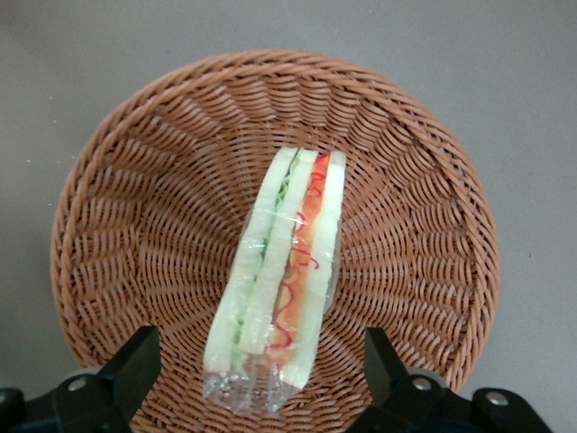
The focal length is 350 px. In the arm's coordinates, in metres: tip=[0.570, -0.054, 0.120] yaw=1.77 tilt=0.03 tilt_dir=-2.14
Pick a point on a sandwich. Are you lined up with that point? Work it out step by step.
Sandwich: at (284, 271)
Going straight down, the gripper lands at: (265, 333)
Offset right in the picture ≈ 0.008 m
Offset up in the picture ≈ 0.025 m
Picture right, in the arm's axes = (cos(yaw), sin(yaw)) = (cos(1.77), sin(1.77)) = (-0.198, 0.980)
Picture up, in the arm's axes = (-sin(yaw), cos(yaw)) = (-0.980, -0.198)
Move = offset right × picture right + offset up × picture up = 0.008 × (-0.198, 0.980) + 0.025 × (-0.980, -0.198) = (-0.026, 0.003) m
Target = tip + move = (0.570, -0.054) + (-0.026, 0.003) = (0.544, -0.051) m
Length of the move = √((-0.026)² + 0.003²) = 0.026 m
Lined up (within 0.02 m)? 0.026 ≥ 0.02, so no
